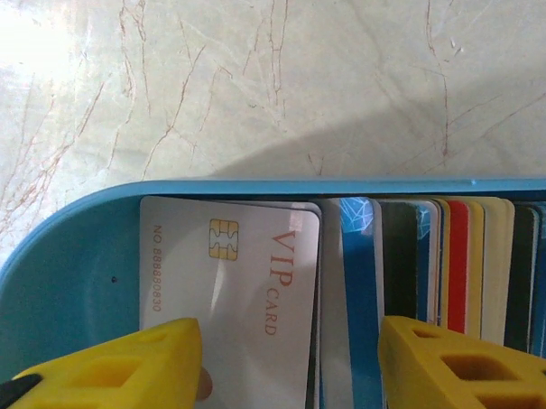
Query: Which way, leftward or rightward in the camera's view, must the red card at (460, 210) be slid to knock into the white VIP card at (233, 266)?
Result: leftward
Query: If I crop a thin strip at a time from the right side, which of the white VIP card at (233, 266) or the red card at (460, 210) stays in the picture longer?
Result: the white VIP card
